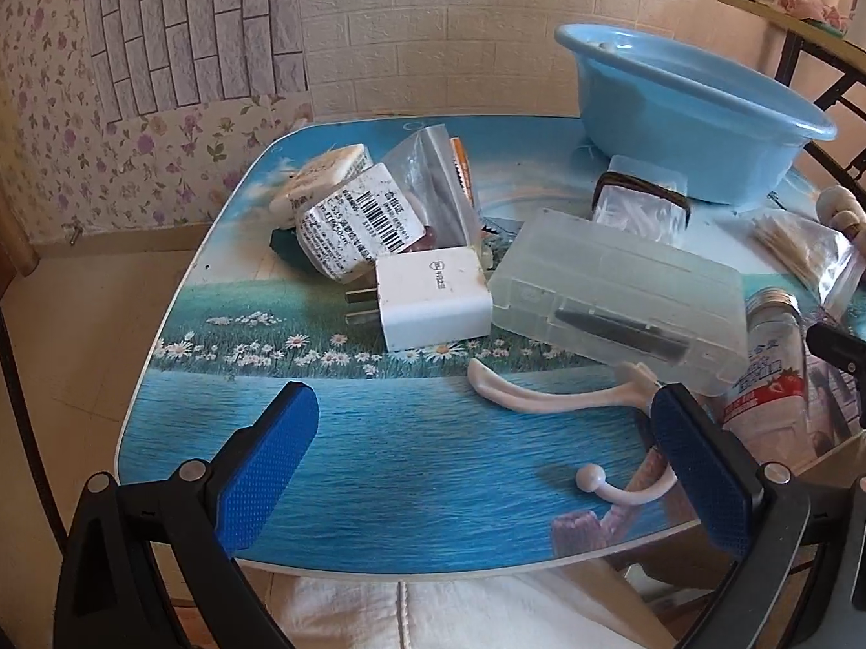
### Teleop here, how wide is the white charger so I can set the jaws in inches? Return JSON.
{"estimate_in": 1.7}

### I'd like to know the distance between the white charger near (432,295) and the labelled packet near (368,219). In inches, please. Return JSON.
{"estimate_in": 1.9}

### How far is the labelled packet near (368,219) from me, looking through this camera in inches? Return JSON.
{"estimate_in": 6.7}

